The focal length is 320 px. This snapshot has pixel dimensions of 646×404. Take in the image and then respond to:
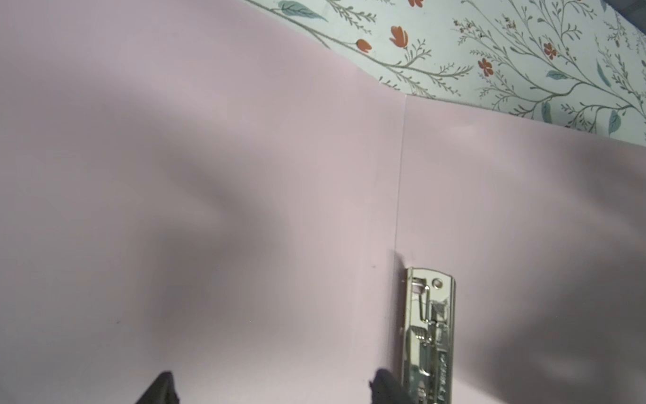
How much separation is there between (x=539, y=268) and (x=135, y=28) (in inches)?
10.86

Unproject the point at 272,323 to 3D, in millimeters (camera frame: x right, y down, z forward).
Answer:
(-24, 53, 146)

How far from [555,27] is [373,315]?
31.1cm

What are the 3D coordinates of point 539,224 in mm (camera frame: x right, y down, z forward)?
(145, 15, 245)

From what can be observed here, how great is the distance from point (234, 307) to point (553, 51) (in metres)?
0.339

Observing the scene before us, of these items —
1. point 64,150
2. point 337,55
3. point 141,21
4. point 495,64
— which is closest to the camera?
point 64,150

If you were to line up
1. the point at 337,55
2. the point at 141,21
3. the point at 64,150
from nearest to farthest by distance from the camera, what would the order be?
the point at 64,150 → the point at 141,21 → the point at 337,55

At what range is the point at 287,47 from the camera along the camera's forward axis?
0.183m

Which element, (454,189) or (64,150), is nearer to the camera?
(64,150)

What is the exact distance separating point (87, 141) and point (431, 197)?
0.188 meters

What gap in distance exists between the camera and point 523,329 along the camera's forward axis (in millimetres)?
218

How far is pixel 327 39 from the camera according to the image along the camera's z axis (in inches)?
7.82

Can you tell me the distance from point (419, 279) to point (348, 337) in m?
0.054

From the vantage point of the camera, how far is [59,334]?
106mm

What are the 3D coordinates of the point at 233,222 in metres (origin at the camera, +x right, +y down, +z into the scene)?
(-0.044, 0.009, 0.147)

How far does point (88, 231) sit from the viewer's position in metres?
0.117

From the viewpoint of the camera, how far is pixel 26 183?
0.110 m

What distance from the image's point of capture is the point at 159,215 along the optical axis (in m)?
0.132

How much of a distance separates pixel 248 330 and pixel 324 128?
0.354ft

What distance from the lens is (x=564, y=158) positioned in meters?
0.284

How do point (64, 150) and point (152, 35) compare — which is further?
point (152, 35)

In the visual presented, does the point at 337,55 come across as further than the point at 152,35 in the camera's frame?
Yes

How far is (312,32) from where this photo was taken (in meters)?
0.194
